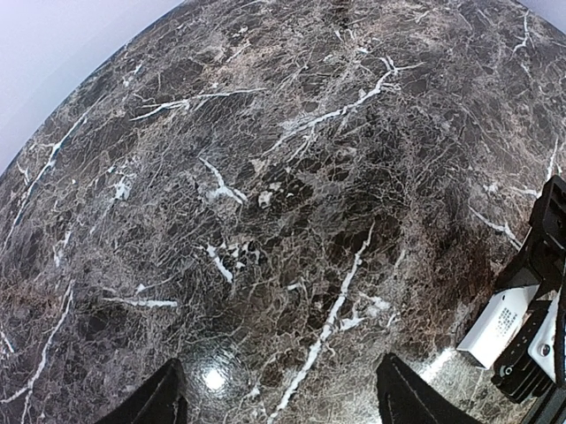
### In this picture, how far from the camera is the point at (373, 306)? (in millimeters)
229

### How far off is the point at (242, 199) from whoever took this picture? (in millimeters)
276

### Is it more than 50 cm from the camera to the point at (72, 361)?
No

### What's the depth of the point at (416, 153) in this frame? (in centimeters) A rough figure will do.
27

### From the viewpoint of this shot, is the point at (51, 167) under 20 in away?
Yes

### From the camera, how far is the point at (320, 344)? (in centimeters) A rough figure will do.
22

